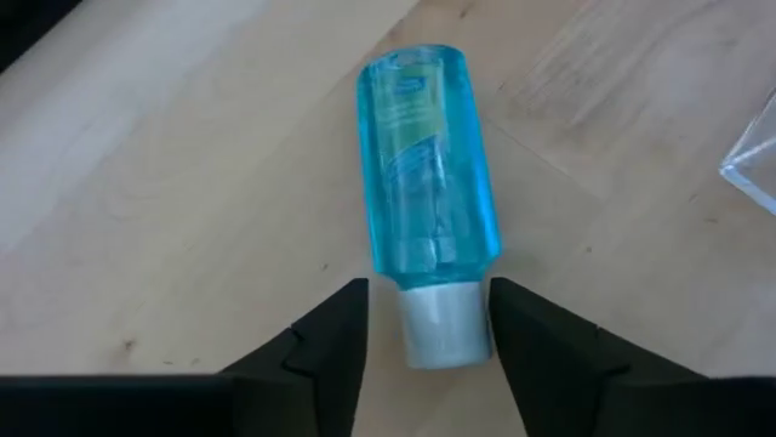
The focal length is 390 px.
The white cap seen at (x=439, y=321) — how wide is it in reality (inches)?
0.8 in
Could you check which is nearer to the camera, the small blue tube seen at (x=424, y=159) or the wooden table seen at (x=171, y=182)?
The small blue tube
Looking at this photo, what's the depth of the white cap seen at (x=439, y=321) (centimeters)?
9.4 cm
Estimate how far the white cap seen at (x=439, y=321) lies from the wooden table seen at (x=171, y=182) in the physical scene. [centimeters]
10.2 cm
